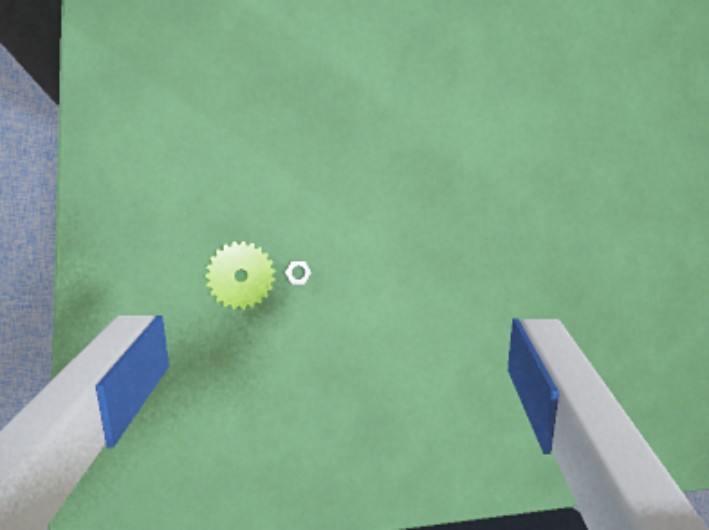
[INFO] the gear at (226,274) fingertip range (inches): 10
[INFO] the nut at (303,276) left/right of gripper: left
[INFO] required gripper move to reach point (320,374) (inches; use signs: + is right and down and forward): -1, 6, 9
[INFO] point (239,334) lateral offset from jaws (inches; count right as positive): -3
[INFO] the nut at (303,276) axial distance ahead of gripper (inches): 10
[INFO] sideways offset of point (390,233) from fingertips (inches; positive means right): 1
